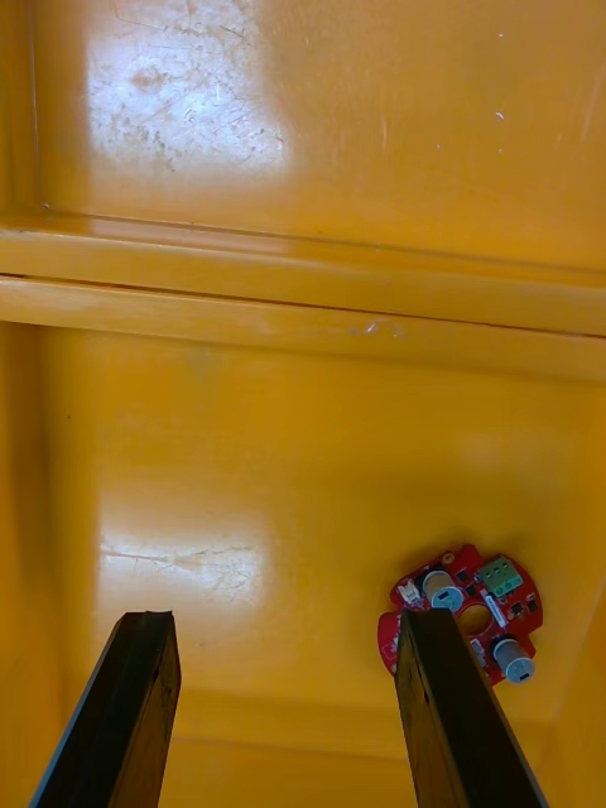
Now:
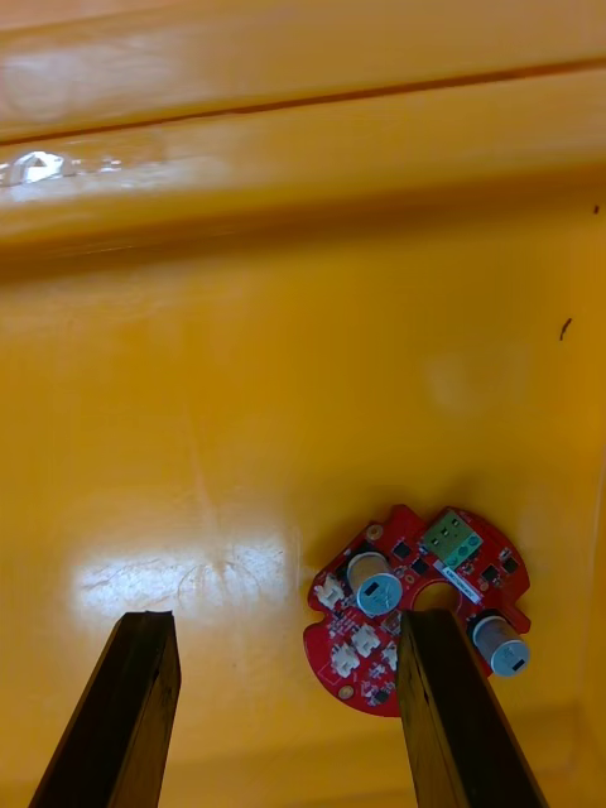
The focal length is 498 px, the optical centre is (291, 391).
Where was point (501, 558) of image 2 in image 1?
[527, 599]
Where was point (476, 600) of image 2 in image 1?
[502, 624]
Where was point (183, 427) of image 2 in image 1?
[340, 456]
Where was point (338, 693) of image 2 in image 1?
[390, 668]
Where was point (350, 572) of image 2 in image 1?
[426, 582]
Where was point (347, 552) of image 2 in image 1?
[427, 567]
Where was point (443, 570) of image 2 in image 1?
[486, 596]
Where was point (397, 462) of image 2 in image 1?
[474, 514]
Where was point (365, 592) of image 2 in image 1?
[438, 597]
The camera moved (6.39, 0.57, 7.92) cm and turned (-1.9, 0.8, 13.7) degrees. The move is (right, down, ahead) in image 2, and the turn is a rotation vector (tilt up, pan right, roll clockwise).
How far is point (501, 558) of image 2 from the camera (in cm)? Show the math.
In image 1: (527, 599)
Lens distortion: small
Corrected for the turn = (527, 599) rotated by (1.9, -0.8, -13.7) degrees = (556, 519)
Parallax in x = 556 − 501 = 55 px
Pixels from centre = 556 − 291 = 265 px
Depth = (focal length × move right − pixels from centre × move ahead) / parallax = (498 × 6.39 − 265 × 7.92) / 55 = (3182.22 − 2098.8) / 55 = 1083.42 / 55 = 19.7 cm
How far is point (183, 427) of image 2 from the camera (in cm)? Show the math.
In image 1: (340, 456)
Lens distortion: small
Corrected for the turn = (340, 456) rotated by (1.9, -0.8, -13.7) degrees = (345, 427)
Parallax in x = 345 − 183 = 162 px
Pixels from centre = 345 − 291 = 54 px
Depth = (focal length × move right − pixels from centre × move ahead) / parallax = (498 × 6.39 − 54 × 7.92) / 162 = (3182.22 − 427.68) / 162 = 2754.54 / 162 = 17.0 cm
